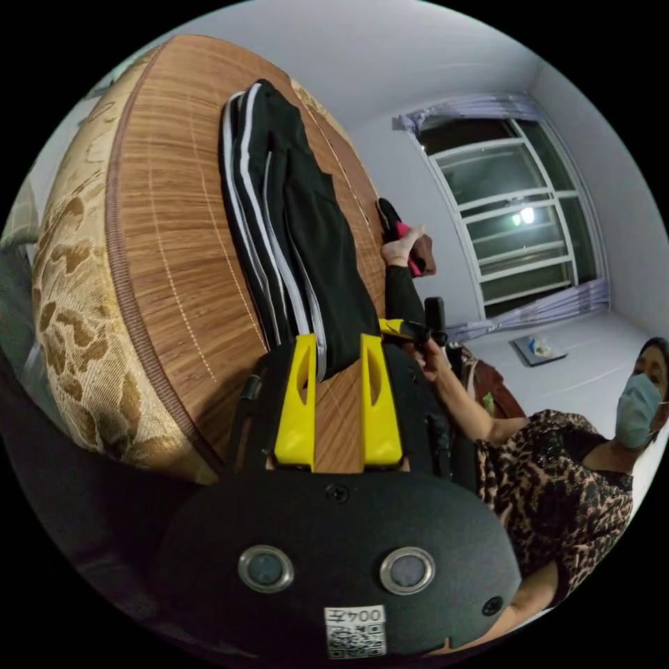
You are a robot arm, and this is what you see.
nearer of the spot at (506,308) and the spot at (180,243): spot at (180,243)
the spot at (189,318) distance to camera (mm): 143
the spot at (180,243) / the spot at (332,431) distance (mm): 307
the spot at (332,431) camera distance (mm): 282
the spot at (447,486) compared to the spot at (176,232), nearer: spot at (447,486)
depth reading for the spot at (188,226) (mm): 145
